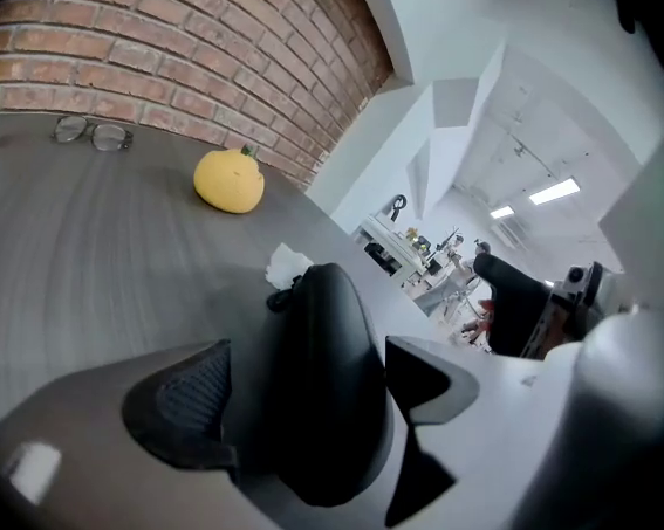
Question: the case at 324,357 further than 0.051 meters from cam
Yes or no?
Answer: Yes.

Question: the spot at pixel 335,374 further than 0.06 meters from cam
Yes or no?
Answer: Yes.

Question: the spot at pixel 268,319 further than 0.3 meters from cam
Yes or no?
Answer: No.

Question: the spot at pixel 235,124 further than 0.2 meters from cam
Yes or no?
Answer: Yes.

